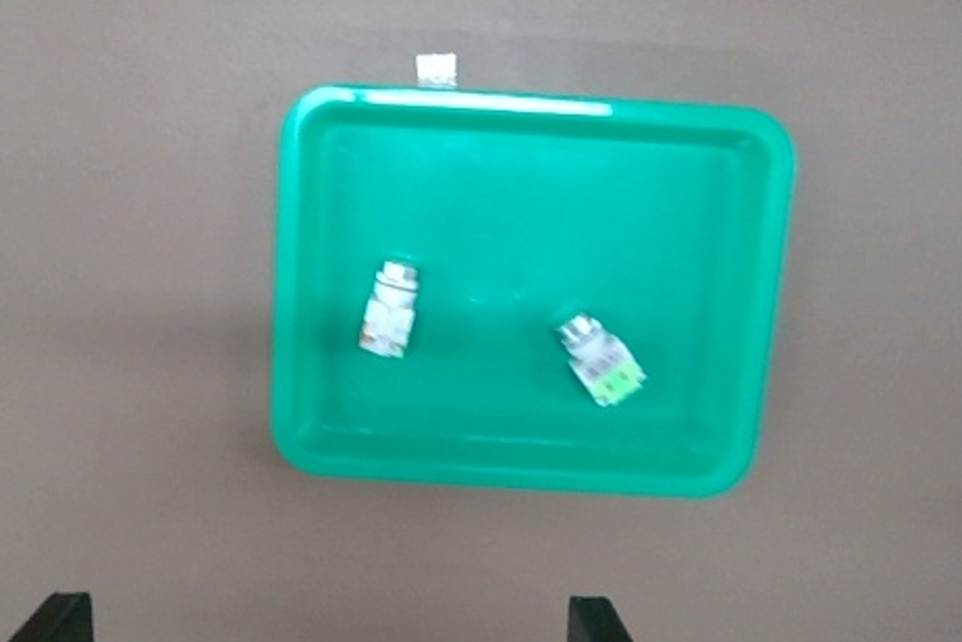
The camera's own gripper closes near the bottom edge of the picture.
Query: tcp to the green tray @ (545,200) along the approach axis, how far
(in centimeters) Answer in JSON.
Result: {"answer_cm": 39.7}
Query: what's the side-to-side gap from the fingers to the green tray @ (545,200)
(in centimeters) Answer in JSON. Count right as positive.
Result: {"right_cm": 11.9}
